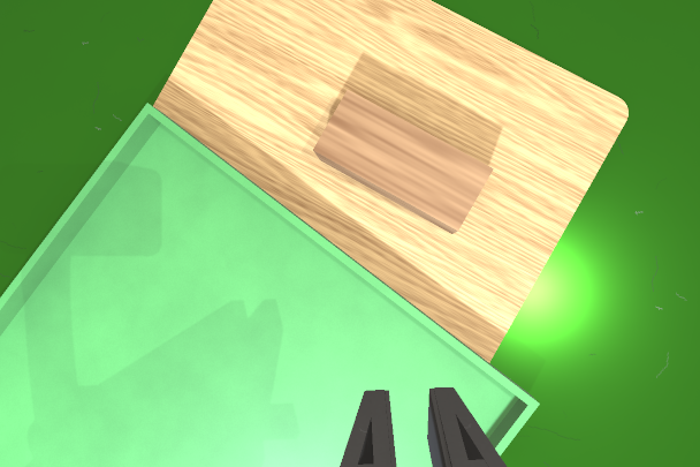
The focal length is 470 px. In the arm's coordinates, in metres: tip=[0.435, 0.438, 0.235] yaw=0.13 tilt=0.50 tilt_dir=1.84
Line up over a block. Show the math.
Block: at (402, 162)
Going straight down, the gripper lands at: (399, 323)
Error right in the picture ≈ 0.004 m
Error up in the picture ≈ 0.090 m
Picture right, in the arm's axes = (cos(yaw), sin(yaw)) = (cos(0.13), sin(0.13)) = (0.992, 0.130)
Picture up, in the arm's axes = (-sin(yaw), cos(yaw)) = (-0.130, 0.992)
Move = error right * picture right + error up * picture up = 0.004 * (0.992, 0.130) + 0.090 * (-0.130, 0.992) = (-0.008, 0.090) m
New position = tip + move = (0.435, 0.438) + (-0.008, 0.090) = (0.427, 0.528) m
Length of the move = sqrt((-0.008)^2 + 0.090^2) = 0.090 m
Lined up before moving (within 0.02 m)? 0.090 >= 0.02, so no
